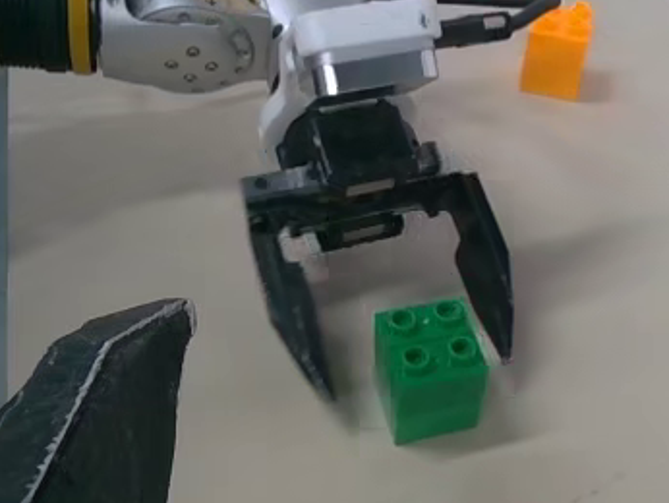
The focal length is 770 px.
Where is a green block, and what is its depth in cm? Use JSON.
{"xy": [426, 353], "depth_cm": 24.1}
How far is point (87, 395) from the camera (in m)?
0.070
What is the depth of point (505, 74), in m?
0.412
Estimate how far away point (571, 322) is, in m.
0.299
